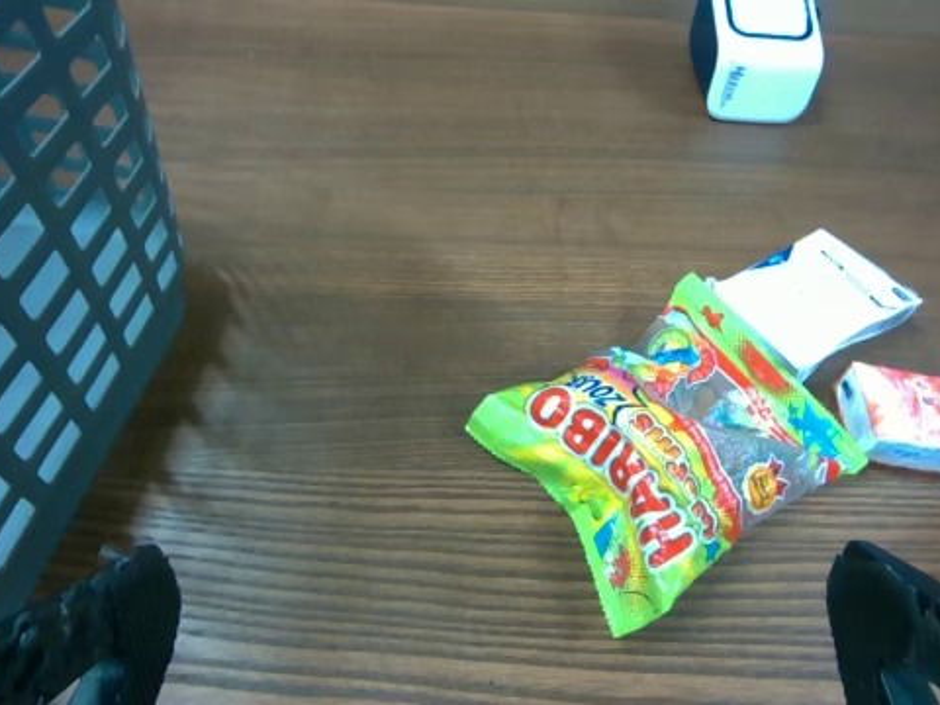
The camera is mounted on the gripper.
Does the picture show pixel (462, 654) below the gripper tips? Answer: Yes.
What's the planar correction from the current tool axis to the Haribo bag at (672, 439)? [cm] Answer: Move the gripper 7.6 centimetres right and 9.4 centimetres down.
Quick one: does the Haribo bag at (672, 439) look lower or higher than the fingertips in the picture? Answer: The Haribo bag at (672, 439) is higher in the picture.
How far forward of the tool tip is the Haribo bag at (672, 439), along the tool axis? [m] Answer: Approximately 0.178 metres.
